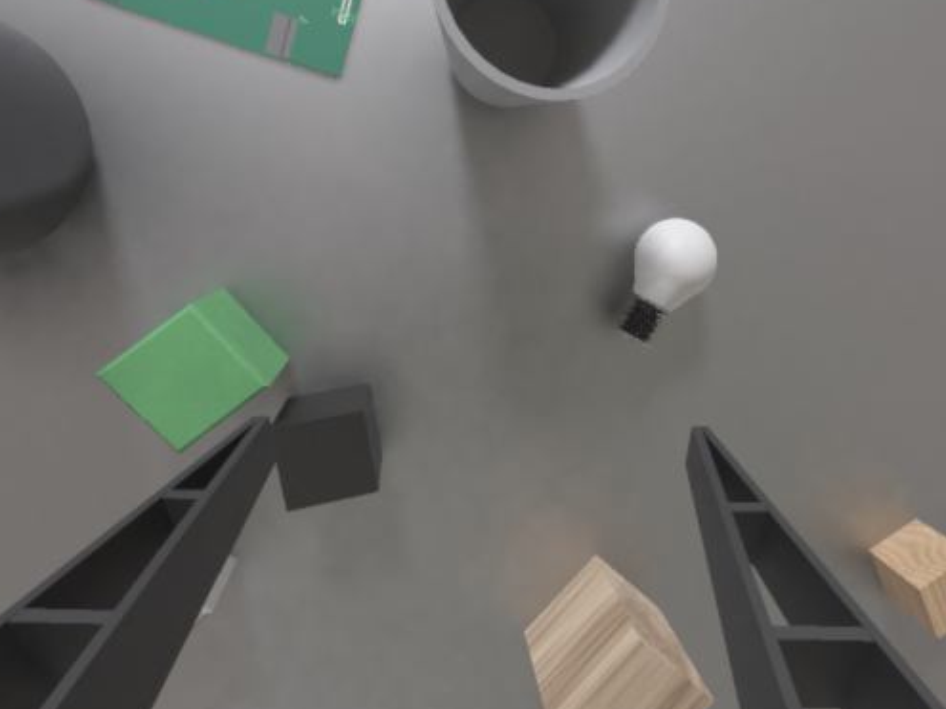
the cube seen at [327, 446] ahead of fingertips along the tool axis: 2.2 in.
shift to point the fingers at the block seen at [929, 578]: Right 7.8 in; down 6.6 in.
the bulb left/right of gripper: Right.
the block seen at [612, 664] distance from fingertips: 5.8 in.
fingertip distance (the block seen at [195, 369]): 4.5 in.
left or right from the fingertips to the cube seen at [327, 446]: Left.
